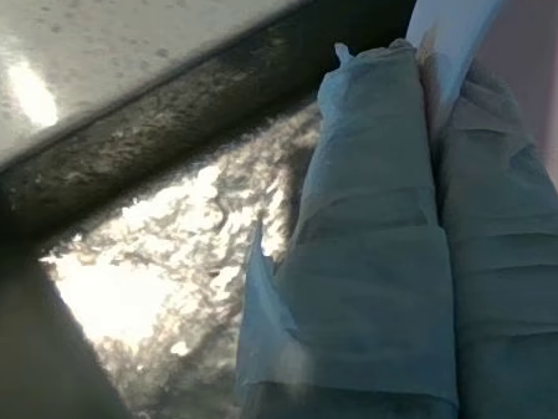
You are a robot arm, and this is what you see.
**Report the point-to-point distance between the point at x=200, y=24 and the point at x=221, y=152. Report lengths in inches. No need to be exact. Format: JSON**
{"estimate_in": 8}

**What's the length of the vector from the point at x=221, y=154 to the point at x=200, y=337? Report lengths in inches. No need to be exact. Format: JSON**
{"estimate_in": 4}

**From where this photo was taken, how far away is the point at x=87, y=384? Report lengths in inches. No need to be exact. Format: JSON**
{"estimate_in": 19}

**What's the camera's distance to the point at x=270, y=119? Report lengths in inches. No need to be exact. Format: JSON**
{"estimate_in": 20}

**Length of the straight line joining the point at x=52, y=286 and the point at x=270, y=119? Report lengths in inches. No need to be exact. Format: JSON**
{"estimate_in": 7}

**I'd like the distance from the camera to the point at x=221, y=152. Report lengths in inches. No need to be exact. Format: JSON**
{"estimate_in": 20}

